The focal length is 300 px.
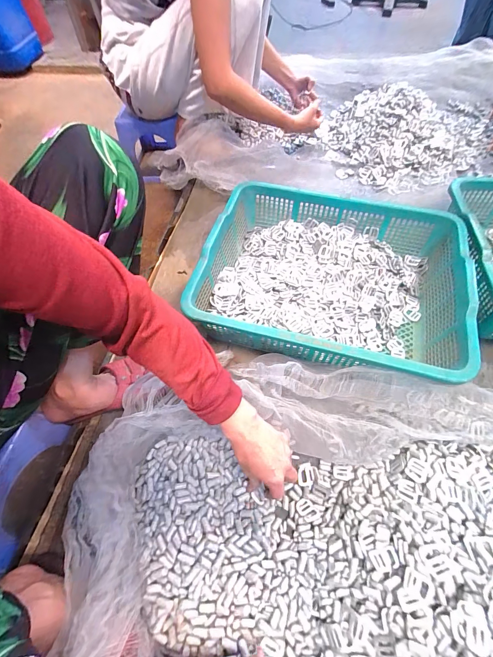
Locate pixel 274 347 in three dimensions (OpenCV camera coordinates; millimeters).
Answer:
(51, 35, 542)

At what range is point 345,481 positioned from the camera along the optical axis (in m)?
0.449

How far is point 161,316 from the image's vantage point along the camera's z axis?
0.317 m

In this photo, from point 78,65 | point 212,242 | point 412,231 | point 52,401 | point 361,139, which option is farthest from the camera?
point 78,65

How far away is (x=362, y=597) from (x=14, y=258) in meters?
0.493

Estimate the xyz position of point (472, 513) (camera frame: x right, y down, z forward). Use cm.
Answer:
(29.4, 24.1, 38.1)

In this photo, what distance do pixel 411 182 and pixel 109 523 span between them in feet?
3.458

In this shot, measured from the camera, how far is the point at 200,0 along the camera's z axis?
2.110ft

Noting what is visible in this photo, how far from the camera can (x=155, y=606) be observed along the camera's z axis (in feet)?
1.250

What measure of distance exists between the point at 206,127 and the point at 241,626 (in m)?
1.099

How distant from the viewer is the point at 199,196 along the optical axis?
883 millimetres

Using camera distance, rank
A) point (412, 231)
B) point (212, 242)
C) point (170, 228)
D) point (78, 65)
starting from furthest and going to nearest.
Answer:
point (78, 65)
point (170, 228)
point (412, 231)
point (212, 242)

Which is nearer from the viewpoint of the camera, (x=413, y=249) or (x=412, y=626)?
(x=412, y=626)

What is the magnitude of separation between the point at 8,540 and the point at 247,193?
29.77 inches

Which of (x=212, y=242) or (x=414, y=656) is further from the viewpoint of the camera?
(x=212, y=242)

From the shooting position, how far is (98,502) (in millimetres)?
365

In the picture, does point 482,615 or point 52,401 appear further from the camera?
point 52,401

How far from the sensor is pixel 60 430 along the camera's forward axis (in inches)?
21.15

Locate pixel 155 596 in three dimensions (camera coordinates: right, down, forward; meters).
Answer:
(-0.116, 0.343, 0.384)

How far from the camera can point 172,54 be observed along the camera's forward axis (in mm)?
733

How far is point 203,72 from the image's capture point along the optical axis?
769 mm

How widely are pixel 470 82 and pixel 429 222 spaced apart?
3.571 ft

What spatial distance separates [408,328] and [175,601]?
59.5 cm
